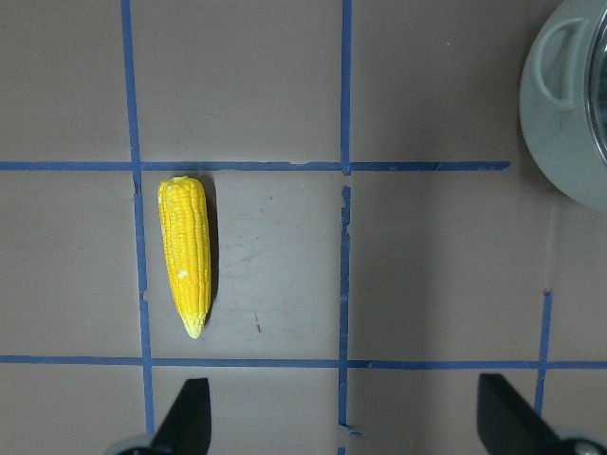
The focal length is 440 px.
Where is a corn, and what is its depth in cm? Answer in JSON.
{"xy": [182, 204], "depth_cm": 46.5}
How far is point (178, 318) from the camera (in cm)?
52.6
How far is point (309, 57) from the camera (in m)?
0.473
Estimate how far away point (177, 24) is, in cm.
46.9
